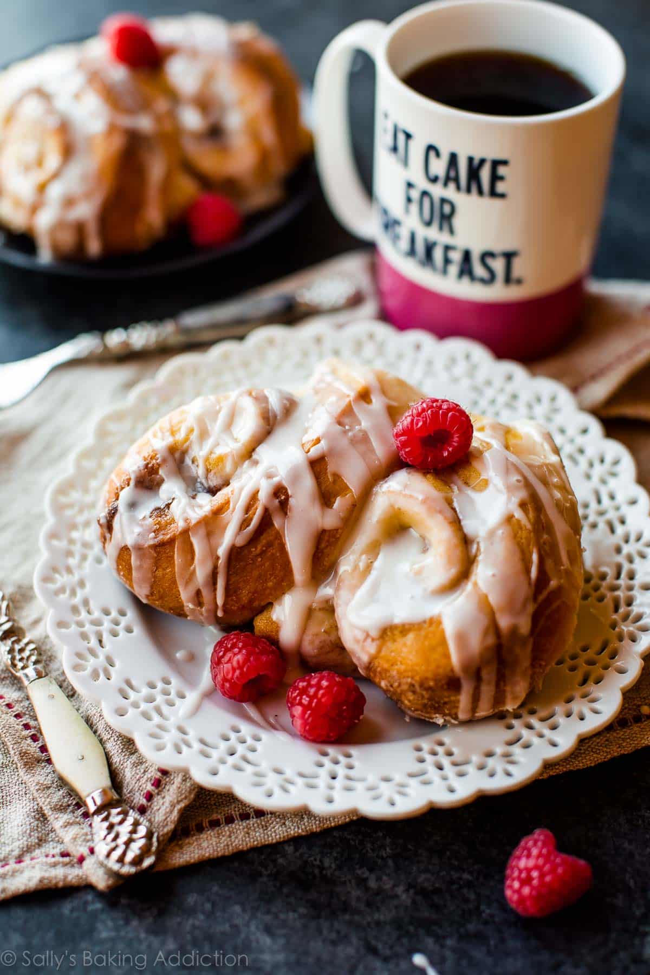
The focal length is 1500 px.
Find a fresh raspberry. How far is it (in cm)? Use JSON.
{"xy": [544, 877], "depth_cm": 37.2}
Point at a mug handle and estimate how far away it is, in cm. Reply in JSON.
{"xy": [339, 128], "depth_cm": 54.0}
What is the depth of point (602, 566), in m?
0.428
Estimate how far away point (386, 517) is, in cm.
39.9
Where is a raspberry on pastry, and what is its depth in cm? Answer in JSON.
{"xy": [433, 434], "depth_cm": 39.9}
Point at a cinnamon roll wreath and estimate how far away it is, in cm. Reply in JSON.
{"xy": [357, 539], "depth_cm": 40.3}
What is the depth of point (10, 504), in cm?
47.6
